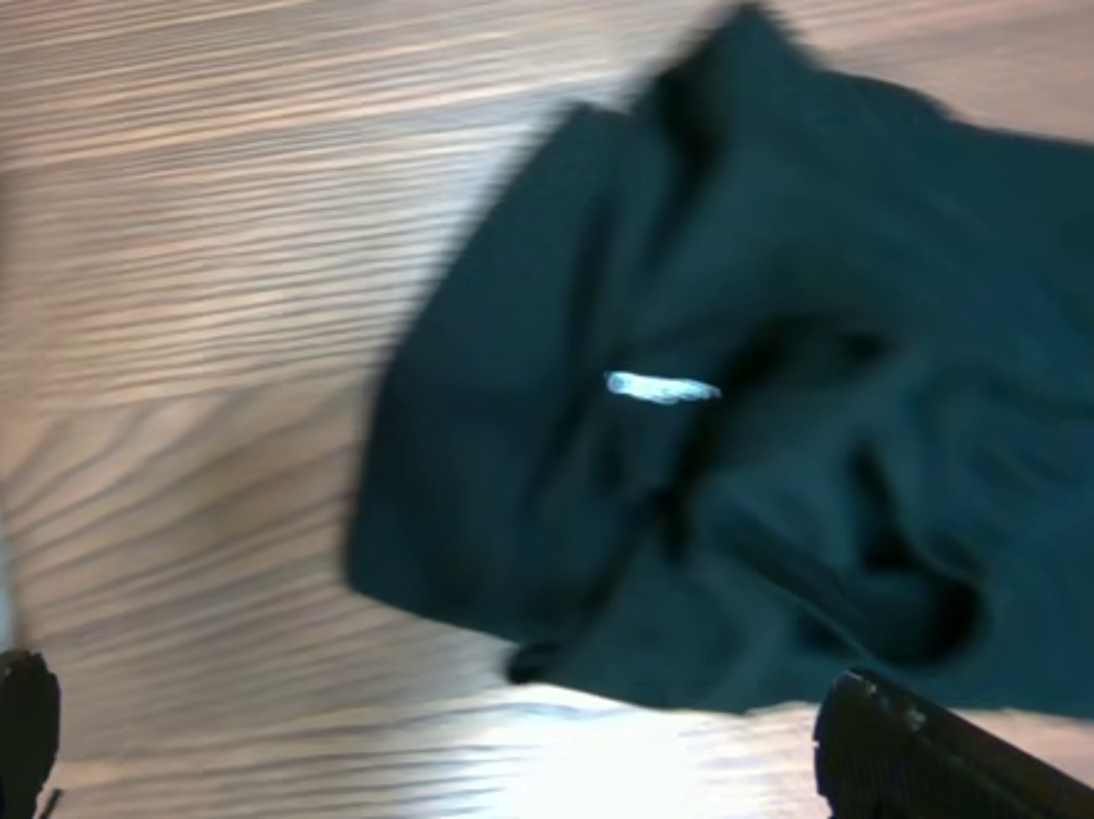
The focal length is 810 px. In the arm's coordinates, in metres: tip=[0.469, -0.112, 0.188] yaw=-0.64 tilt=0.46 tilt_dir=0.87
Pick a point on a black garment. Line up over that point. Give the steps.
Black garment: pixel (931, 510)
Spot straight below the gripper: (425, 511)
Gap right in the image ≈ 0.177 m
Gap up in the image ≈ 0.003 m
Image right, in the arm's axes = (cos(yaw), sin(yaw)) = (cos(-0.64), sin(-0.64)) = (0.802, -0.597)
Image up, in the arm's axes = (-sin(yaw), cos(yaw)) = (0.597, 0.802)
Move = gap right * image right + gap up * image up = 0.177 * (0.802, -0.597) + 0.003 * (0.597, 0.802) = (0.144, -0.103) m
New position = tip + move = (0.469, -0.112) + (0.144, -0.103) = (0.613, -0.215) m
Distance to move = sqrt(0.144^2 + (-0.103)^2) = 0.177 m
Lined up already (within 0.02 m)? 0.177 >= 0.02, so no
